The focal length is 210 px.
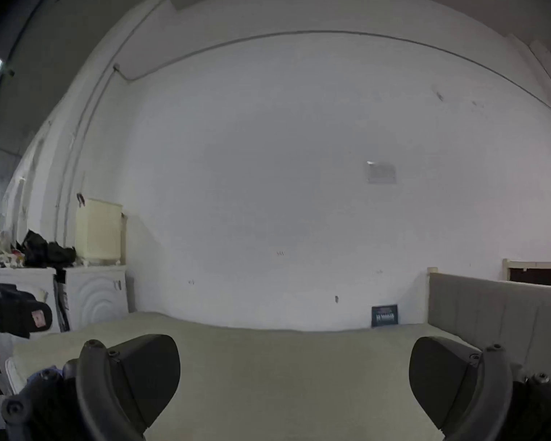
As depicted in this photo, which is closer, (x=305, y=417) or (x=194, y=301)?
(x=305, y=417)

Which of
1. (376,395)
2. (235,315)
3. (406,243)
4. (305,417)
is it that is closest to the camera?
(305,417)

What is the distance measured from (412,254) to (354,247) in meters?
0.40

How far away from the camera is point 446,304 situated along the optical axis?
29.18 inches

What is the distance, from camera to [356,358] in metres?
0.68

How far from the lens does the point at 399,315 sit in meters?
1.04

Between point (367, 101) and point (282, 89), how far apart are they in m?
0.67

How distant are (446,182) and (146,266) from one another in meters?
2.37

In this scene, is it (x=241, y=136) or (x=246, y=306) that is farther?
(x=241, y=136)

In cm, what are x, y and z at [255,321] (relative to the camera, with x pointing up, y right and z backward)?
(-63.4, -13.9, -120.5)

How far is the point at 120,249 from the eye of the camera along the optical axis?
143.2cm

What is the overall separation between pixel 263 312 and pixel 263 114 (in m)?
1.41

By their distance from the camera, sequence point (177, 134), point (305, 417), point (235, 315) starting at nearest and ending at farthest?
1. point (305, 417)
2. point (235, 315)
3. point (177, 134)

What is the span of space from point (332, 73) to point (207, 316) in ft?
6.98

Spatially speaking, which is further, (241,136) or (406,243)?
(241,136)

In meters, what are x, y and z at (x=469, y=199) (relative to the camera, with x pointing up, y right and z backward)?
(0.192, 1.415, -1.062)

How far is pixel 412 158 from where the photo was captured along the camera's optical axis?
120.0cm

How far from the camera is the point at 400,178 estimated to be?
1.20 meters

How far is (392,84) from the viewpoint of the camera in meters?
1.33

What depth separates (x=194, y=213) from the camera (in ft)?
4.66

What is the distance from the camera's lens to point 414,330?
83.1 centimetres

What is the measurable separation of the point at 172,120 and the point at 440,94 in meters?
2.46

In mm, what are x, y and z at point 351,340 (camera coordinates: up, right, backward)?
(-605, 373, -873)
